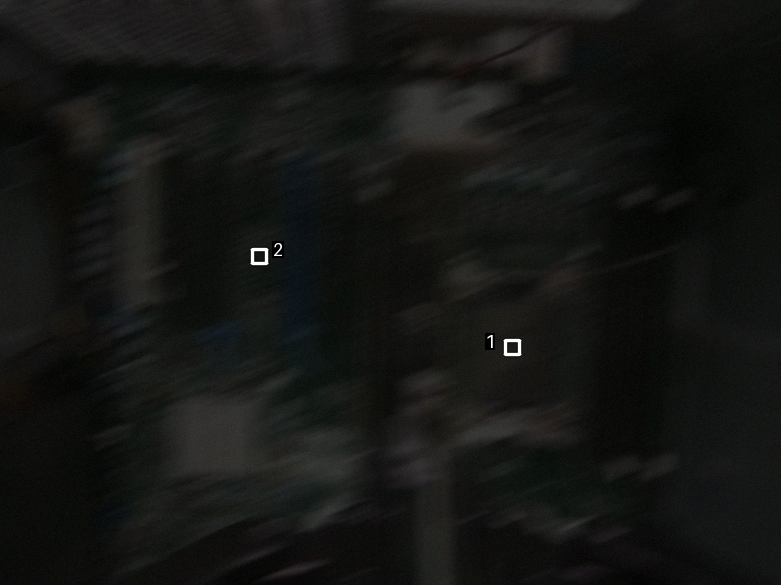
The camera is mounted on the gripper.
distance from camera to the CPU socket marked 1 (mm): 309
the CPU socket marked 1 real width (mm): 48
